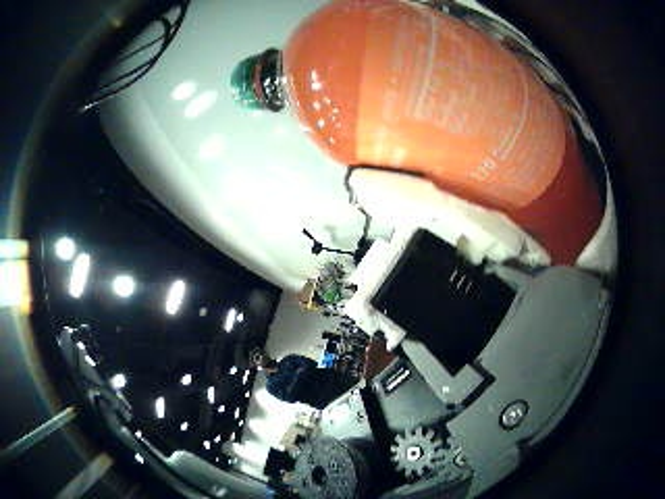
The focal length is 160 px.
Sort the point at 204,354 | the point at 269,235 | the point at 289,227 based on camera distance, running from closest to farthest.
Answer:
the point at 289,227 < the point at 269,235 < the point at 204,354

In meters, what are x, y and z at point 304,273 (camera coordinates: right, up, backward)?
(-0.468, -0.456, -2.628)

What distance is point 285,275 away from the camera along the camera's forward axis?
10.567 ft

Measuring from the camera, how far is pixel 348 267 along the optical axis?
5.719 feet

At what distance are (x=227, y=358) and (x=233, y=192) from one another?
5.109 metres

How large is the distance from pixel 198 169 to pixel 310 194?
89.1 cm

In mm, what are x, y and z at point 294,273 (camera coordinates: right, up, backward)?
(-712, -507, -2901)

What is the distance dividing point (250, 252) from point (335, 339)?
167.82 inches

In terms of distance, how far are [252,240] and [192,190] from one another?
3.027 feet

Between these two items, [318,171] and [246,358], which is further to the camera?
[246,358]

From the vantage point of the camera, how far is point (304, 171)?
0.747m

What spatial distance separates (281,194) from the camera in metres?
0.954

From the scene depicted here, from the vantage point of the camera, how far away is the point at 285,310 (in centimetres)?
602.0

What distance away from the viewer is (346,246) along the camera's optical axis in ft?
4.454

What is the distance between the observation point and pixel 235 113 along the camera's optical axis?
0.486 meters

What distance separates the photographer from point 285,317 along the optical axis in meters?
5.910

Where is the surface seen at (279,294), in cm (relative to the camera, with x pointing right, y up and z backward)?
(-222.8, -202.6, -639.4)

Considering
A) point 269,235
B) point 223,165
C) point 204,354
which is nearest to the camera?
point 223,165

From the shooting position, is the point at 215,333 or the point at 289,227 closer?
the point at 289,227

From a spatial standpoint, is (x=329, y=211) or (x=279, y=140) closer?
(x=279, y=140)

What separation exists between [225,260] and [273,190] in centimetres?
374.8

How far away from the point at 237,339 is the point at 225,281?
6.670 ft

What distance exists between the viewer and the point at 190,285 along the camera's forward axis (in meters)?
2.692
